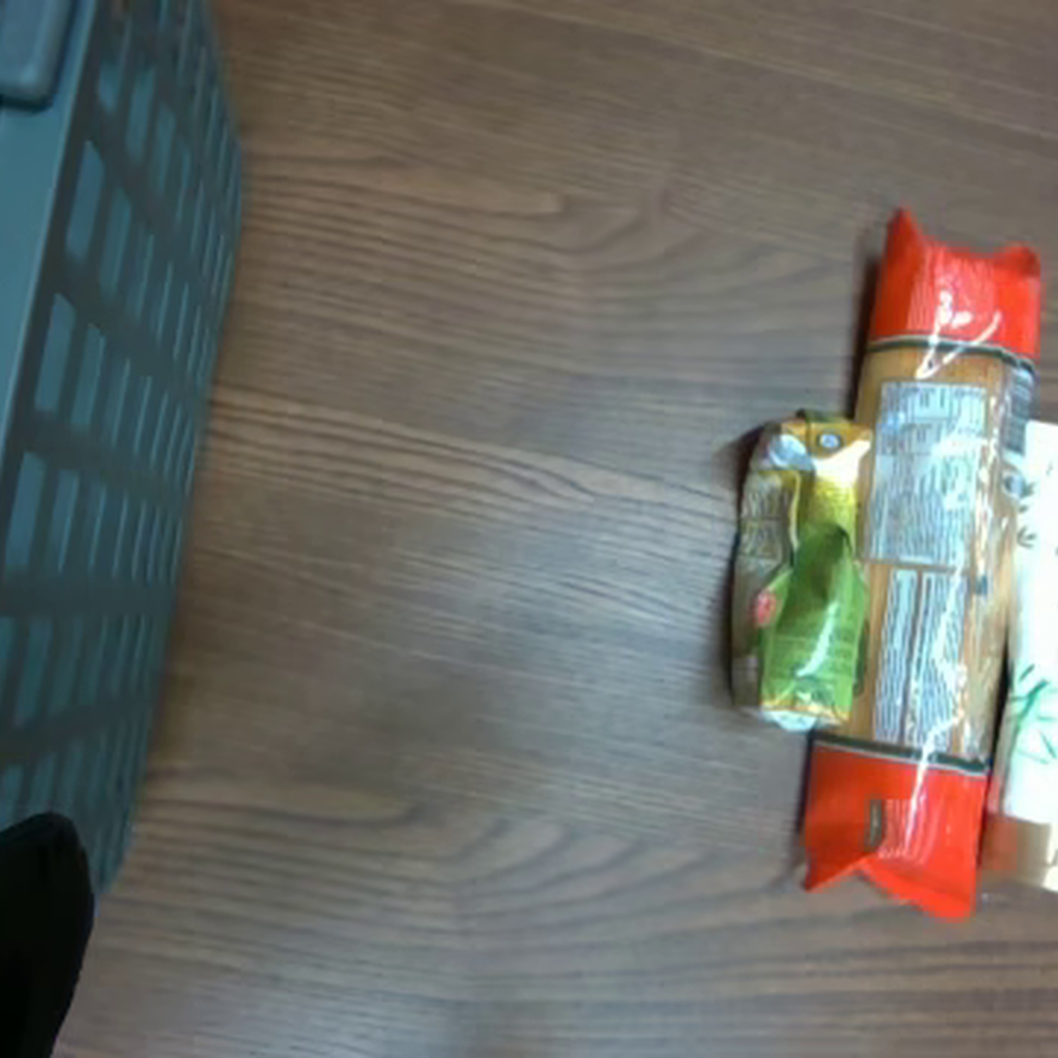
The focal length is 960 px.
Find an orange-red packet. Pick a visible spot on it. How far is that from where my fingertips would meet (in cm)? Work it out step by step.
Where the fingertips would meet: at (565, 869), depth ≈ 9.5 cm
Orange-red packet: at (944, 386), depth ≈ 41.9 cm
Forward = object depth − fingertip depth = 41.9 − 9.5 = 32.4 cm
Right of the fingertips ≈ 16.3 cm
Down from the fingertips ≈ -9.7 cm
Straight-line distance = √(forward² + right² + down²) = √(32.4² + 16.3² + (-9.7)²) = 37.5 cm
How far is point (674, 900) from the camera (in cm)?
42.8
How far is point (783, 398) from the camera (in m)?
0.454
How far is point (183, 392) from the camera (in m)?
0.342
